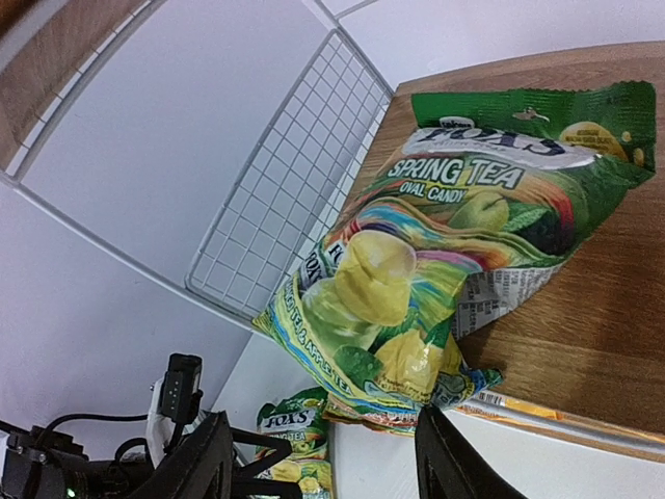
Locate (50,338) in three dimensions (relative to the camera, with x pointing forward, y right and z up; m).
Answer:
(0.422, -0.418, -0.134)

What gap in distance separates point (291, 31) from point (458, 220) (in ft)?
2.081

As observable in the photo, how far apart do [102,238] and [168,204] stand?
0.118 meters

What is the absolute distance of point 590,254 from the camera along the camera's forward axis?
0.352 ft

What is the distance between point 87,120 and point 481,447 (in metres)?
0.639

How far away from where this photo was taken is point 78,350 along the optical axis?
45.3 cm

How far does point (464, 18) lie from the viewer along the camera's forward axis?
17.30 inches

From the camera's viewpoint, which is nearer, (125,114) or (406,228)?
(406,228)

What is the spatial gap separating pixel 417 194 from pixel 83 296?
0.521m

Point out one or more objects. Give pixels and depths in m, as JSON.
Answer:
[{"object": "wood-grain shelf", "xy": [582, 348], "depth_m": 0.096}, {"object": "glossy green bag", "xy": [436, 260], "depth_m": 0.109}]

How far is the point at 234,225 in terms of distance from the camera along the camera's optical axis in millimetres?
174

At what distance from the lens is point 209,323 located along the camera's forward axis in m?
0.600

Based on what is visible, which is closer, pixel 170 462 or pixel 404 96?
pixel 170 462

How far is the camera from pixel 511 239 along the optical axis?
3.72 inches

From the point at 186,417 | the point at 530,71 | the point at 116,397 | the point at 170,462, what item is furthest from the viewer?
the point at 116,397

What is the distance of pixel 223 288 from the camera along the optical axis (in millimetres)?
173

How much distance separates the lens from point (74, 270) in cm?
43.8

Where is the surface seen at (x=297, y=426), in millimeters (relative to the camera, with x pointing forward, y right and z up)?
(426, -36, -230)
